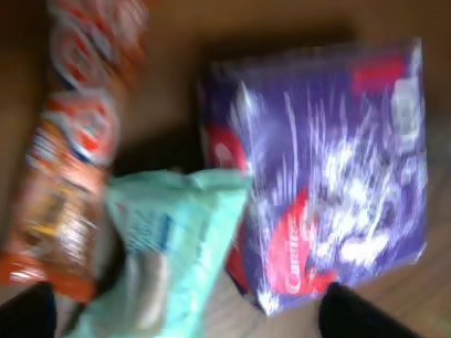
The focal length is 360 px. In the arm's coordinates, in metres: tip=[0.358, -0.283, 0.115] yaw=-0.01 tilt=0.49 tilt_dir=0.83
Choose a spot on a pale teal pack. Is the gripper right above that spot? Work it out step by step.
Pale teal pack: at (176, 211)
Going straight down, the gripper lands at: (124, 226)
Error right in the picture: about 0.023 m
Error up in the picture: about 0.008 m
Picture right, in the arm's axes = (cos(yaw), sin(yaw)) = (cos(-0.01), sin(-0.01)) = (1.000, -0.010)
Picture up, in the arm's axes = (-sin(yaw), cos(yaw)) = (0.010, 1.000)
Move = error right * picture right + error up * picture up = 0.023 * (1.000, -0.010) + 0.008 * (0.010, 1.000) = (0.023, 0.008) m
Goal = tip + move = (0.358, -0.283) + (0.023, 0.008) = (0.381, -0.275) m
Distance to move = sqrt(0.023^2 + 0.008^2) = 0.024 m
Lined up (within 0.02 m)? 0.024 >= 0.02, so no
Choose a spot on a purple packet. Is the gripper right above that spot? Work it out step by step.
Purple packet: at (313, 115)
Going straight down, the gripper lands at: (124, 226)
Error right in the picture: about 0.084 m
Error up in the picture: about 0.055 m
Picture right, in the arm's axes = (cos(yaw), sin(yaw)) = (cos(-0.01), sin(-0.01)) = (1.000, -0.010)
Picture up, in the arm's axes = (-sin(yaw), cos(yaw)) = (0.010, 1.000)
Move = error right * picture right + error up * picture up = 0.084 * (1.000, -0.010) + 0.055 * (0.010, 1.000) = (0.085, 0.054) m
Goal = tip + move = (0.358, -0.283) + (0.085, 0.054) = (0.443, -0.229) m
Distance to move = sqrt(0.085^2 + 0.054^2) = 0.101 m
Lined up (within 0.02 m)? 0.101 >= 0.02, so no
